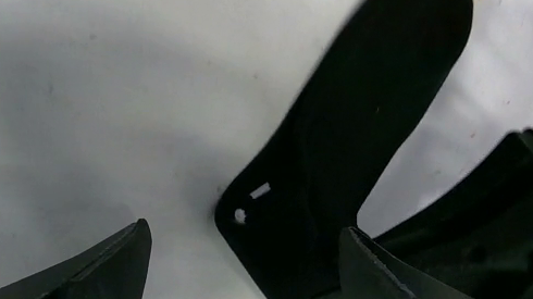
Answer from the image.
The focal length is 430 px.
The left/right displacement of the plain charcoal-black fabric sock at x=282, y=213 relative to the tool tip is 1.6 centimeters to the right.
